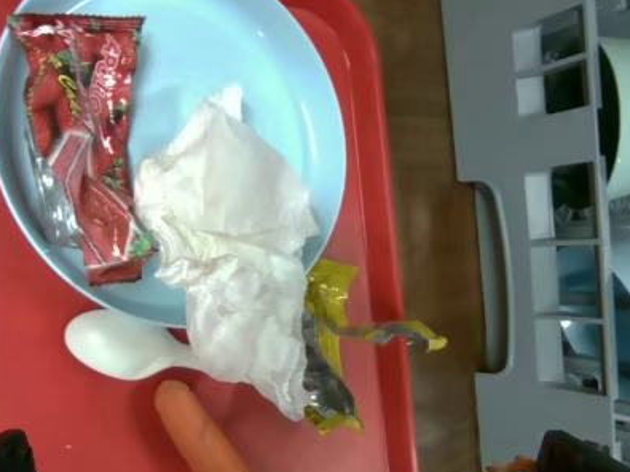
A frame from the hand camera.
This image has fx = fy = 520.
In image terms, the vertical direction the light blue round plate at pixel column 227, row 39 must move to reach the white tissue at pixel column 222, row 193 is down.
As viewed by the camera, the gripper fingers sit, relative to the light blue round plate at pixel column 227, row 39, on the right.
